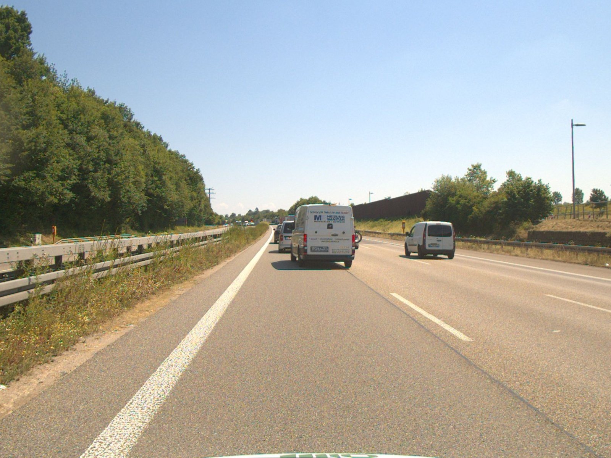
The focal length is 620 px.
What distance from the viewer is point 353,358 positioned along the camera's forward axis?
733 centimetres

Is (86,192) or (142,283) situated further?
(86,192)

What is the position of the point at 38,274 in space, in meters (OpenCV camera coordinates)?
(-4.23, 0.69, 9.72)

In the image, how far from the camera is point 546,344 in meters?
8.40

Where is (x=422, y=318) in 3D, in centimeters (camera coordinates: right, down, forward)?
(199, 146, 1055)

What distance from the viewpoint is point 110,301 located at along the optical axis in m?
10.9

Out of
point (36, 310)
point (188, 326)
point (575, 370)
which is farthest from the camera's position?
point (188, 326)

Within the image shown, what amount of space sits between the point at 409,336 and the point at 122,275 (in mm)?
6483

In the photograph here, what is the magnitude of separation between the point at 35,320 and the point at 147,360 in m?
2.06

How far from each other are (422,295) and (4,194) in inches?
1907

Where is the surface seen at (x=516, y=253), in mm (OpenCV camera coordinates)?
(11913, 1348, 35086)

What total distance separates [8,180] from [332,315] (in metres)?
47.5

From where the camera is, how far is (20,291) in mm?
8970

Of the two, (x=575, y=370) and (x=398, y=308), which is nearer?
(x=575, y=370)

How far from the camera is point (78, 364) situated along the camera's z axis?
23.3 ft

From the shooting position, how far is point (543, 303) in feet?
42.6

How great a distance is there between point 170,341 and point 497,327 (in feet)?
16.9

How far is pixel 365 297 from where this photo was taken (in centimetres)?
1373

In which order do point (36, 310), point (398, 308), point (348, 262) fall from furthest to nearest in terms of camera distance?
point (348, 262) > point (398, 308) > point (36, 310)

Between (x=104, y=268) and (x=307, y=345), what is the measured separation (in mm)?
6582

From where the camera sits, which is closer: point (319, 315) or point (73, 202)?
point (319, 315)

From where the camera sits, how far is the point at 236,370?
6.68m

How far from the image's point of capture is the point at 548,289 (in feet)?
51.4
